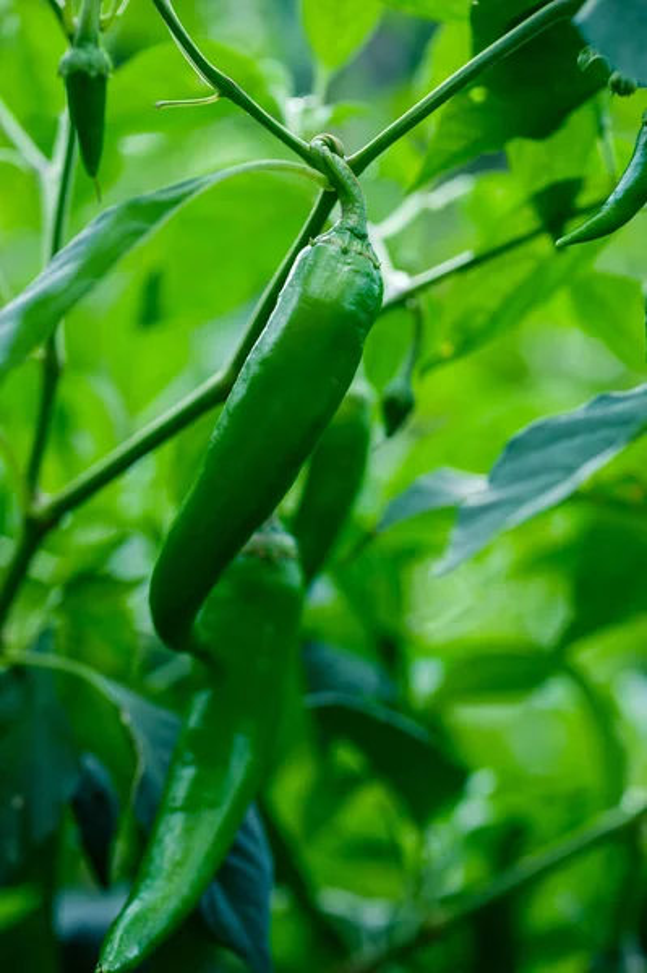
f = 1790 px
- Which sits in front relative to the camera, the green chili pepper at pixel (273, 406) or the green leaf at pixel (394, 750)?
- The green chili pepper sits closer.
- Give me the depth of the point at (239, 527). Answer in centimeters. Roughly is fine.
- That's 42 cm.
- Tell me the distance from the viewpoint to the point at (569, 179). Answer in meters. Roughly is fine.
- Somewhere near 0.51 m.
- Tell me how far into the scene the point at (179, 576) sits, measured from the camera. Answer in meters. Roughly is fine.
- About 0.43 m from the camera.
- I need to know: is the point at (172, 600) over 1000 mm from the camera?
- Nope.
